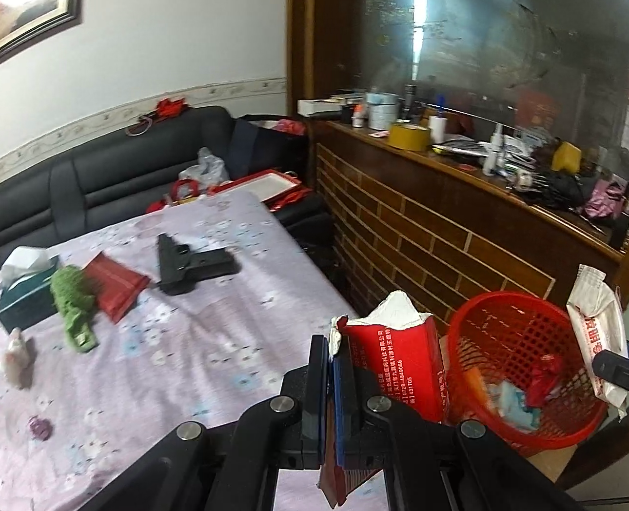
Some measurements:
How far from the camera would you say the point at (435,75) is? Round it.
70cm
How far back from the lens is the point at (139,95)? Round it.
120cm
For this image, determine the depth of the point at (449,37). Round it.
59cm
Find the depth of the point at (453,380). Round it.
23cm
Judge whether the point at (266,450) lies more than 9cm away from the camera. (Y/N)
N
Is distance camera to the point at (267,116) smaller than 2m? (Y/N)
Y
